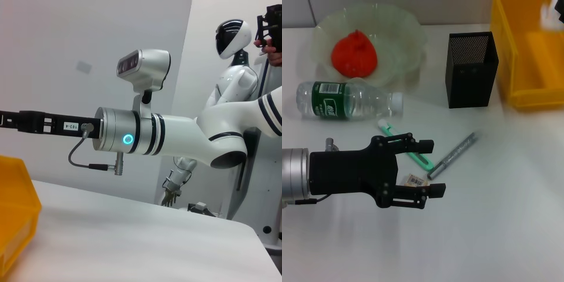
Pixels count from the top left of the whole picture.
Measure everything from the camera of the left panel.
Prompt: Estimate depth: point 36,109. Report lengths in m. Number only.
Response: 0.788

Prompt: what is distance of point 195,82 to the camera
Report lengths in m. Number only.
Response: 2.559

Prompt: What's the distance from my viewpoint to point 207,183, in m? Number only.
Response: 2.808

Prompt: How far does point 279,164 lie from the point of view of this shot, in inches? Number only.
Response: 80.5

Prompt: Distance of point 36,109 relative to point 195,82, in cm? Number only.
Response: 190.6

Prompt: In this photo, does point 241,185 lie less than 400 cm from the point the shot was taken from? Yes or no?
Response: Yes.

